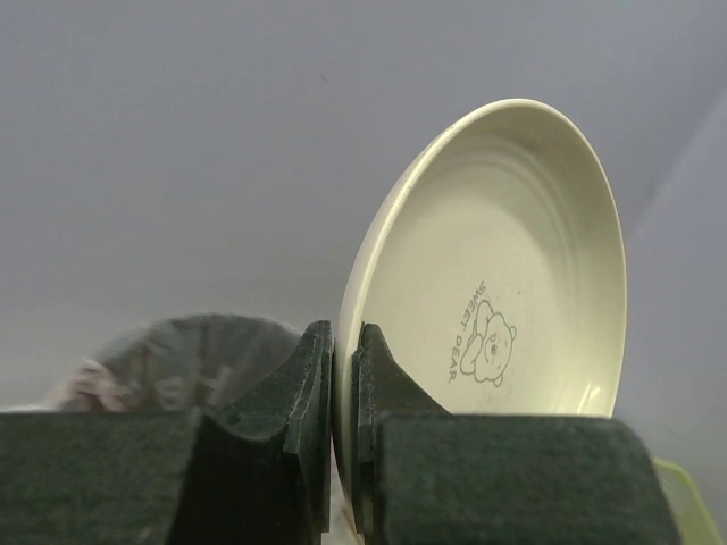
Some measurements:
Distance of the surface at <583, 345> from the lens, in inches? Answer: roughly 9.7 inches
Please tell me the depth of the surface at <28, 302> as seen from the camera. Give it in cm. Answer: roughly 51.2 centimetres
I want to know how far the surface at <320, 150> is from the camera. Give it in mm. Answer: roughly 508 millimetres
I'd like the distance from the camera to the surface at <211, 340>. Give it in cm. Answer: roughly 46.3 centimetres
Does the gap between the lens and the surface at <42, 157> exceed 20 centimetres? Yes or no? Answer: yes
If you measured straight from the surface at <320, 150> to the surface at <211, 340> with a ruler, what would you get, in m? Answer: roughly 0.241 metres
